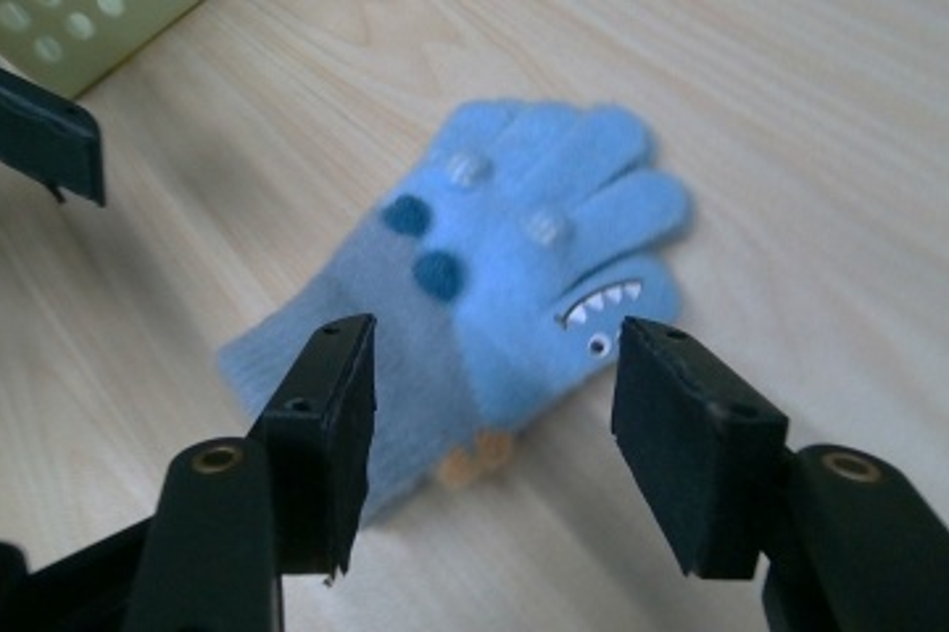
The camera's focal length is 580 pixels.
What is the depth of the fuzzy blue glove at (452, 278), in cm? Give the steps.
Real size ≈ 7.1 cm
Opposite edges: (391, 194), (544, 405)
Size in the image = √((544 - 391)² + (405 - 194)²) = 261 px
Distance from the camera = focal length · real size / size in the image = 580 · 7.1 / 261 = 15.8 cm
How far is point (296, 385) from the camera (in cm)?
7.7
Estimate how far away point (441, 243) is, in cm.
15.1
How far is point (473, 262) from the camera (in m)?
0.149
